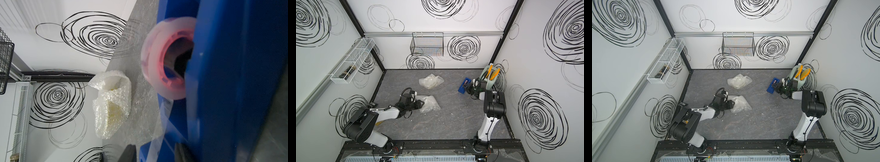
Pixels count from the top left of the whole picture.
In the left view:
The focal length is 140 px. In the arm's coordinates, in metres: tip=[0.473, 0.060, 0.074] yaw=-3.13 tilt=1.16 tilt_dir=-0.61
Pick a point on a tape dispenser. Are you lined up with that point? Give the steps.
Tape dispenser: at (238, 57)
Where the gripper would land if lowered vertically: (157, 149)
Gap right in the picture ≈ 0.051 m
Gap up in the picture ≈ 0.054 m
Picture right, in the arm's axes = (cos(yaw), sin(yaw)) = (cos(-3.13), sin(-3.13)) = (-1.000, -0.012)
Picture up, in the arm's axes = (-sin(yaw), cos(yaw)) = (0.012, -1.000)
Move = gap right * picture right + gap up * picture up = 0.051 * (-1.000, -0.012) + 0.054 * (0.012, -1.000) = (-0.050, -0.055) m
Goal = tip + move = (0.473, 0.060) + (-0.050, -0.055) = (0.423, 0.005) m
Length of the move = sqrt((-0.050)^2 + (-0.055)^2) = 0.074 m
Lined up (within 0.02 m)? 0.074 >= 0.02, so no
